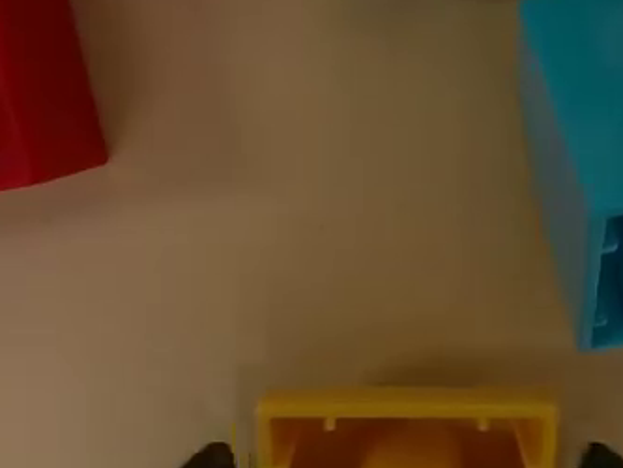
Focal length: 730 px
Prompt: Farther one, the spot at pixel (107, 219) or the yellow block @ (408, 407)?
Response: The spot at pixel (107, 219).

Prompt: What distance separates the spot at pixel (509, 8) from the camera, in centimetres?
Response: Approx. 9.0 cm.

